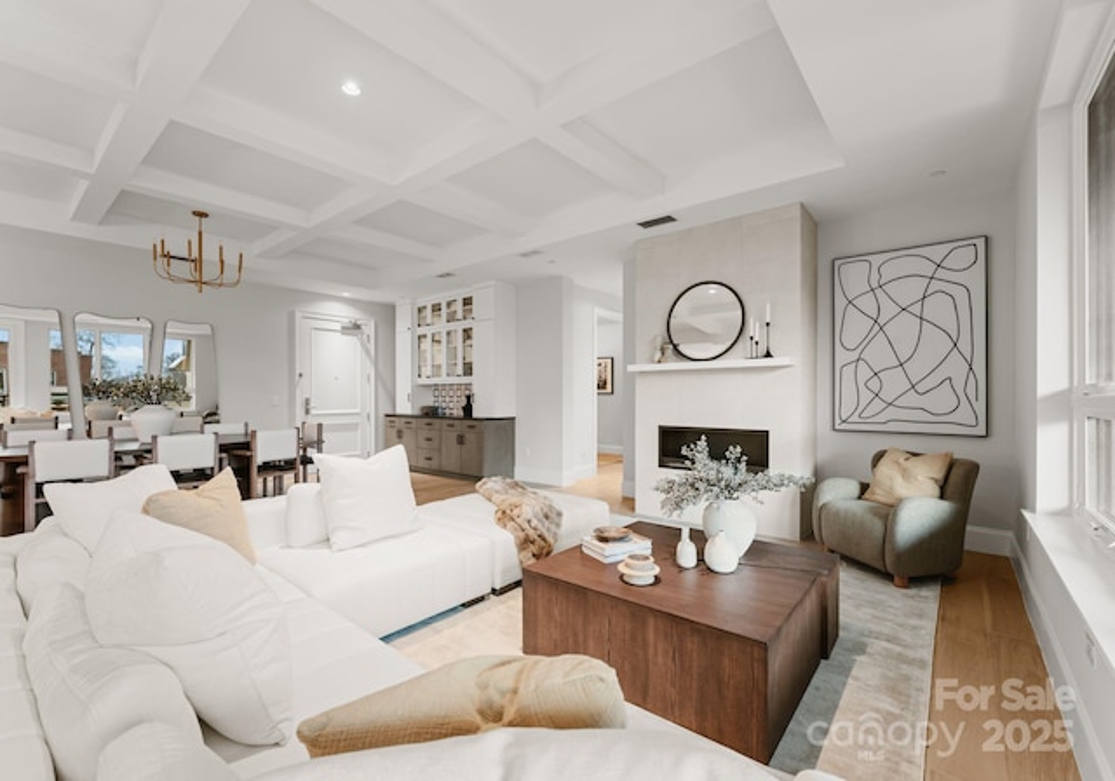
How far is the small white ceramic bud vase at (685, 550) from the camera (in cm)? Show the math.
Endpoints: (686, 525), (686, 570)
Physical size ≈ 18.5 cm
Size in the image = 570 - 525 = 45 px
Focal length ≈ 520 px
Distance = focal length · physical size / size in the image = 520 · 18.5 / 45 = 213.8 cm
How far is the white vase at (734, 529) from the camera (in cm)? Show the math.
Endpoints: (741, 499), (741, 556)
Physical size ≈ 24.5 cm
Size in the image = 556 - 499 = 57 px
Distance = focal length · physical size / size in the image = 520 · 24.5 / 57 = 223.5 cm
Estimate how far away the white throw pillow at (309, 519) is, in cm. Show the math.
Endpoints: (301, 483), (307, 547)
Physical size ≈ 31.4 cm
Size in the image = √((307 - 301)² + (547 - 483)²) = 64 px
Distance = focal length · physical size / size in the image = 520 · 31.4 / 64 = 255.1 cm
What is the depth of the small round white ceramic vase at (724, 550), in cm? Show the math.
Endpoints: (721, 531), (721, 574)
Physical size ≈ 17.7 cm
Size in the image = 574 - 531 = 43 px
Distance = focal length · physical size / size in the image = 520 · 17.7 / 43 = 214.0 cm
